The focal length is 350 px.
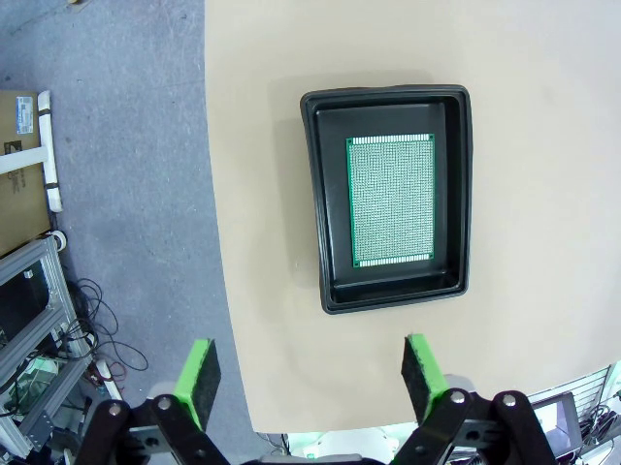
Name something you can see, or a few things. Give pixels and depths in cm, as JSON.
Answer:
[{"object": "filled tray", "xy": [335, 194], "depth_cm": 30.2}]

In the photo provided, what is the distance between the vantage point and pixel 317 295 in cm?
33.8

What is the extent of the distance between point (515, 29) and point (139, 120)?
1.179m

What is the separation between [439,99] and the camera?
26.3cm

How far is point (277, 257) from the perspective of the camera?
322mm

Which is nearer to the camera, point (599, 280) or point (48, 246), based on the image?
point (599, 280)

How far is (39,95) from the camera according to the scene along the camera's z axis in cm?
99.0

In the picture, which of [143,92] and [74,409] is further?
[74,409]

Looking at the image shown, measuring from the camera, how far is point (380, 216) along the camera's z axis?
1.019 ft

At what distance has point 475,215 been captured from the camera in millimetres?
315

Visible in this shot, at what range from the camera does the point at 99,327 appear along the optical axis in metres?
1.369

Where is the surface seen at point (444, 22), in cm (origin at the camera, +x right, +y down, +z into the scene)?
(11.9, -19.0, 25.4)

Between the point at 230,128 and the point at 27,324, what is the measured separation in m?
1.269

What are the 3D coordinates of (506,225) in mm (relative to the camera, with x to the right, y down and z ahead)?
(200, -12, 320)

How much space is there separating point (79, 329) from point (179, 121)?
96.2 cm

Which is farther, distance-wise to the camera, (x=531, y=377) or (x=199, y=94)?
(x=199, y=94)

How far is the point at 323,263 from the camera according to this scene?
0.952 feet

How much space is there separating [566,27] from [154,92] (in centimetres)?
118.0
